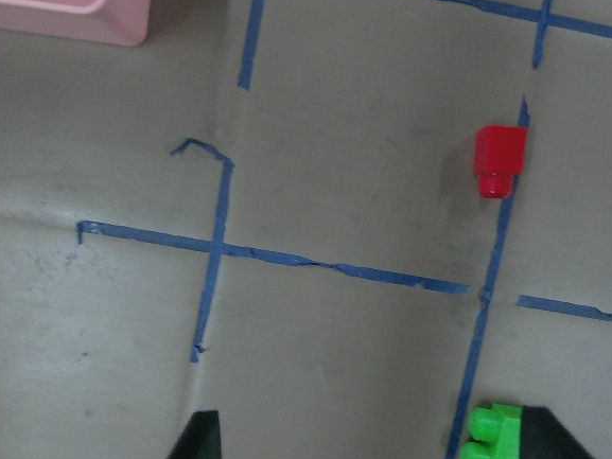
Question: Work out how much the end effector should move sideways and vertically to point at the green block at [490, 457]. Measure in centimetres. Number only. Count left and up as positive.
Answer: [-12.2, -15.2]

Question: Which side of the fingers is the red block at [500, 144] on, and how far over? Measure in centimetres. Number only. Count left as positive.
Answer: -12.1

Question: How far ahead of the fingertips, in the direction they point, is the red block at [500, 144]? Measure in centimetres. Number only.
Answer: 24.3

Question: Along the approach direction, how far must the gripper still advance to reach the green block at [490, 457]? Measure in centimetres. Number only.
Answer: 24.2

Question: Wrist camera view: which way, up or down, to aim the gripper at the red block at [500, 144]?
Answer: up

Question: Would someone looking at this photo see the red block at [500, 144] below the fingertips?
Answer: no

